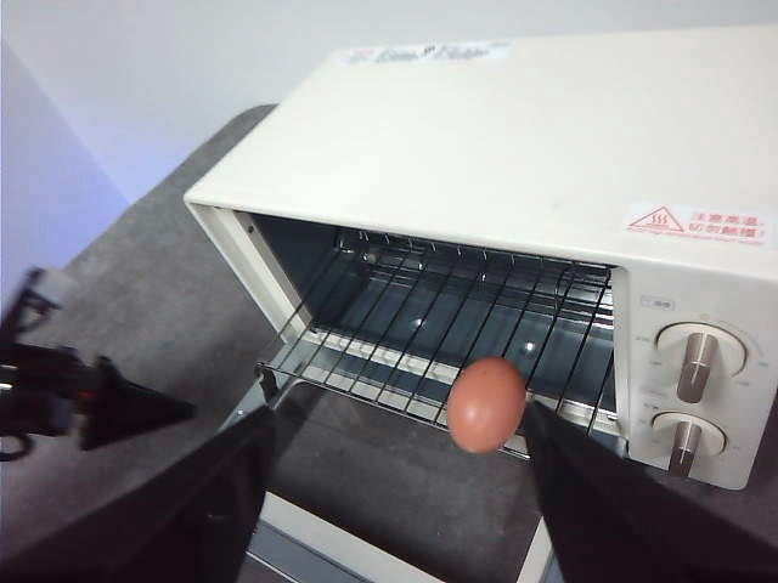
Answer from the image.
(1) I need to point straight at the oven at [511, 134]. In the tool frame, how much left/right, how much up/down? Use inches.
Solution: 2.5 inches right and 1.6 inches up
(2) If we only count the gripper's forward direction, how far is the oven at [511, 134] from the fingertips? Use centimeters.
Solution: 22.5 centimeters
